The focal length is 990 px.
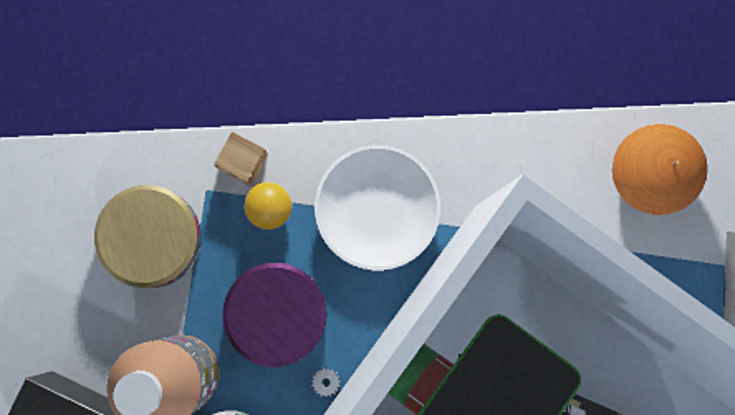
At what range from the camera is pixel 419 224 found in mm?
841

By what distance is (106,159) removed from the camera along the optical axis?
84.8cm

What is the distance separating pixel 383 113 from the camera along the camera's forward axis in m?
1.666

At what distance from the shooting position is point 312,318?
806 mm

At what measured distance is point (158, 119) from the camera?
1654mm

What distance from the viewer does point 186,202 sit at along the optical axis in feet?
2.724

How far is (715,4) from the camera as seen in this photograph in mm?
1699

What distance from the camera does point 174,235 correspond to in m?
0.808

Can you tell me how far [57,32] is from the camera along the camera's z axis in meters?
1.663
